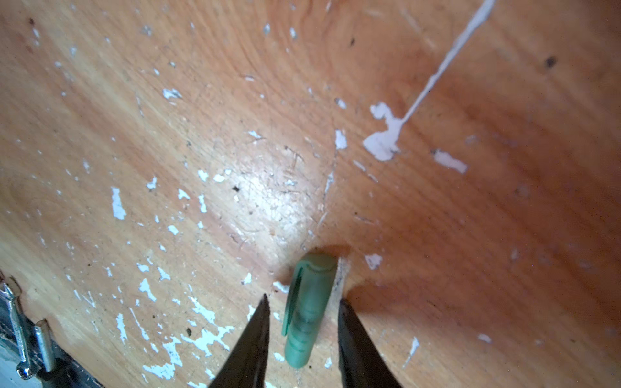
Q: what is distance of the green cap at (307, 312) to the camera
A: Around 9.1 cm
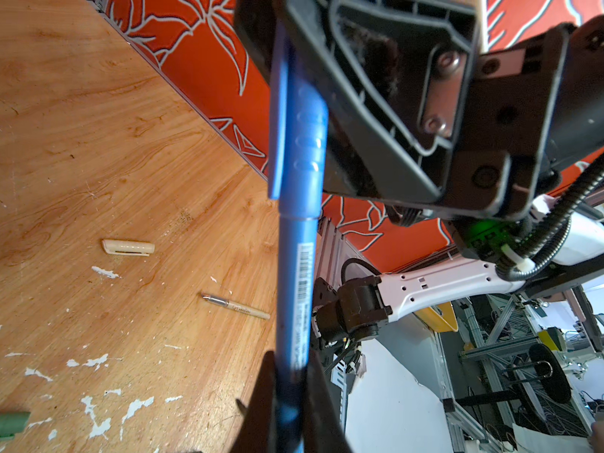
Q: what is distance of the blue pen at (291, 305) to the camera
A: Around 7.5 cm
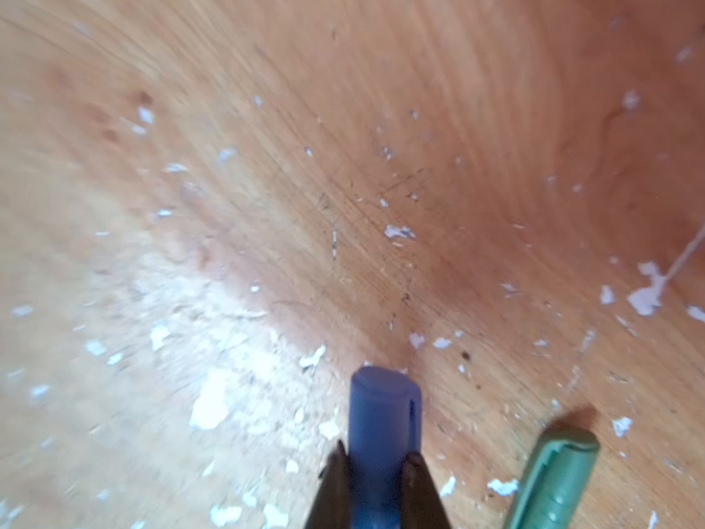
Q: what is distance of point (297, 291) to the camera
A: Around 12.6 cm
